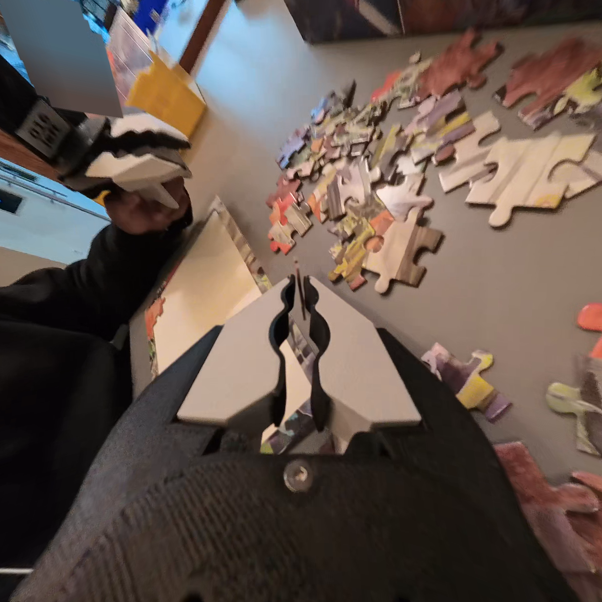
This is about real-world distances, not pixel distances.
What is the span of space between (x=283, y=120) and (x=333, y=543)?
0.326 m

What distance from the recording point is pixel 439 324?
12.1 centimetres

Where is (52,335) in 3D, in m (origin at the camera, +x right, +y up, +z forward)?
(-0.339, -0.046, 0.345)

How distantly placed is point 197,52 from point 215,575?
35.56 inches

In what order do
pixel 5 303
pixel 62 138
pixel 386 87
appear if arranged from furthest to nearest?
pixel 5 303 → pixel 62 138 → pixel 386 87

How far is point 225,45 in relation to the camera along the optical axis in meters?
0.486

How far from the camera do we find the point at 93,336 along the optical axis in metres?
0.394

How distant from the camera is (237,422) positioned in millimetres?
64

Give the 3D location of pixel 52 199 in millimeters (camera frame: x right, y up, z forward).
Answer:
(-3799, 1556, 3862)

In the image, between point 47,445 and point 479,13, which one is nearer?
point 479,13

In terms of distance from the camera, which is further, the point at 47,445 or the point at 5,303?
the point at 5,303

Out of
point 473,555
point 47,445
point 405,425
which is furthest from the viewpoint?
point 47,445

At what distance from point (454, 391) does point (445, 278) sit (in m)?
0.053

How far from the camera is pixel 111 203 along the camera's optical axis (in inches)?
10.69

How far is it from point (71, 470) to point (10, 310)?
0.249 m

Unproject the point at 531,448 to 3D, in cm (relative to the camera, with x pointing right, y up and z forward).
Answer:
(8.3, -5.3, 9.1)

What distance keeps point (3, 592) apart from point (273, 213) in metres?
0.382

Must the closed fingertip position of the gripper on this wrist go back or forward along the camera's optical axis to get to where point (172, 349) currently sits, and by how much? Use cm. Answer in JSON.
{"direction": "forward", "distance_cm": 14.9}

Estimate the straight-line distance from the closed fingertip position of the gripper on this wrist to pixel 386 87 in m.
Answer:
0.156

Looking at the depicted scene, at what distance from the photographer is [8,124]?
0.694 ft

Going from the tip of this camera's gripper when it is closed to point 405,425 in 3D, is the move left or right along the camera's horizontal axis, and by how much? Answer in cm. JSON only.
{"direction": "right", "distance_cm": 2.6}

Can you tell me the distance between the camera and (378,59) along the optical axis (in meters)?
0.198

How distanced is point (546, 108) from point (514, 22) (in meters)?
0.061

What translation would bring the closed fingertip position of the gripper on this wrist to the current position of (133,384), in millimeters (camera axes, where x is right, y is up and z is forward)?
(-237, -132, 204)

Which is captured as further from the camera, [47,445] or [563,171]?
[47,445]

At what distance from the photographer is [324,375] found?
0.248ft

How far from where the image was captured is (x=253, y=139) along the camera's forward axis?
0.998 ft
